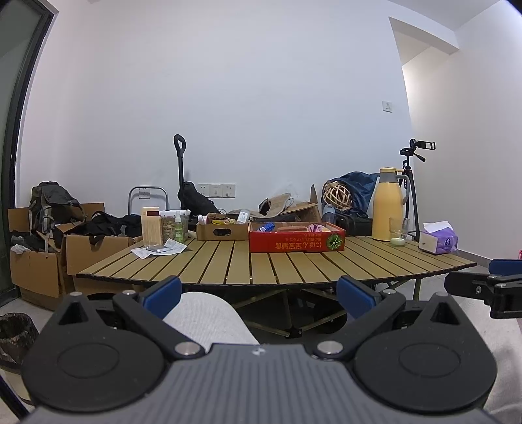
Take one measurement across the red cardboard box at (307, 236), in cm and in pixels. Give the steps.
Actual size ≈ 32.3 cm
Edge pixels: (248, 237), (344, 236)
Size in pixels = √((344 - 248)² + (237 - 236)²) = 96 px
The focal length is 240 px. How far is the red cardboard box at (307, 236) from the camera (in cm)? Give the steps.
Distance = focal length × actual size / size in pixels = 240 × 32.3 / 96 = 80.7 cm
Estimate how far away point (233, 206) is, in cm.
158.6
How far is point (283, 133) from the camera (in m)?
1.555
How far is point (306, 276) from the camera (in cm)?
56.6
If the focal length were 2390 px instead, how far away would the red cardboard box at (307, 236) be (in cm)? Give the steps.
Distance = focal length × actual size / size in pixels = 2390 × 32.3 / 96 = 804.1 cm
